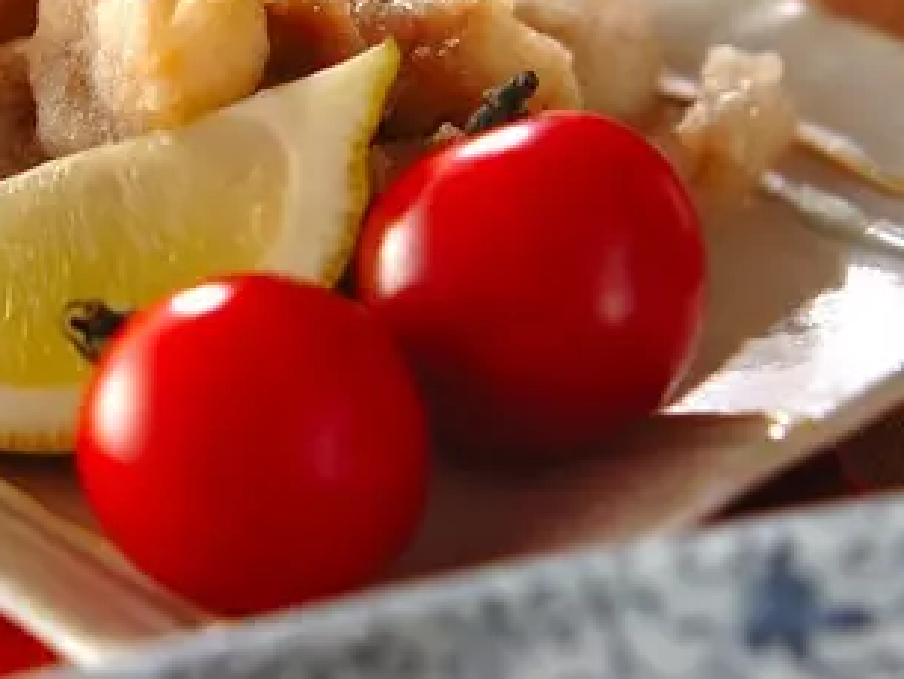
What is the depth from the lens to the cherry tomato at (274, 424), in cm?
60.0
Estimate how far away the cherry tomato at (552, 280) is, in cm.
62.3
